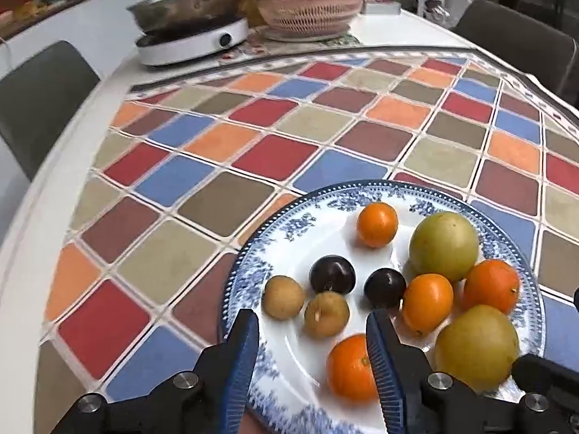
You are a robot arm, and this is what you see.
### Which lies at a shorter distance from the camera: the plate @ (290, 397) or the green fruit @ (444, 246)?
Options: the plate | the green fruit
the plate

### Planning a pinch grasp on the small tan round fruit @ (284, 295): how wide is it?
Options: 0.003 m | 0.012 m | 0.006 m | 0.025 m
0.025 m

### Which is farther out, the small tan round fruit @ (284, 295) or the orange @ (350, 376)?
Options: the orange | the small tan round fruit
the small tan round fruit

